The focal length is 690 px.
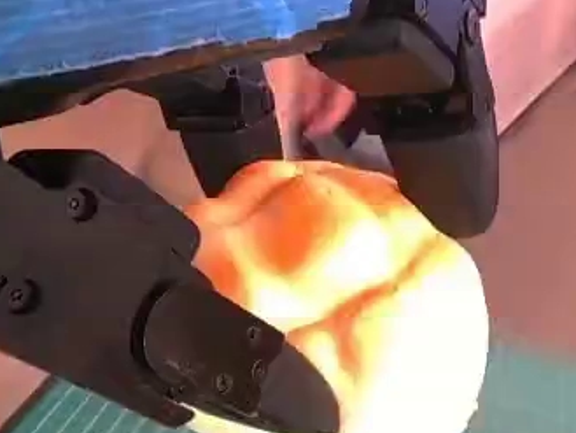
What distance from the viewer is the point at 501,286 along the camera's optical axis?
1.484 meters

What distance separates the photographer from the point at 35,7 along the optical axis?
60mm

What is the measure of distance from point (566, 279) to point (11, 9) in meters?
1.586

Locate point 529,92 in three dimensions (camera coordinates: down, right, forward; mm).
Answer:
(-393, 767, 2101)

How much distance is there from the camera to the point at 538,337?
1360 millimetres

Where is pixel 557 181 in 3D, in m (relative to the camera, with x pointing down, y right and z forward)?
(-0.095, 0.741, 1.833)

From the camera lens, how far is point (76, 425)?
0.306m

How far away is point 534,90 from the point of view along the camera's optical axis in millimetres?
2131

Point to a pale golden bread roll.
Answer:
(345, 342)

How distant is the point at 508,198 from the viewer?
5.768ft

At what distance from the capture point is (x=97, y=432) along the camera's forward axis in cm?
30.2

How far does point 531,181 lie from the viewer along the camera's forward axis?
1.832 metres
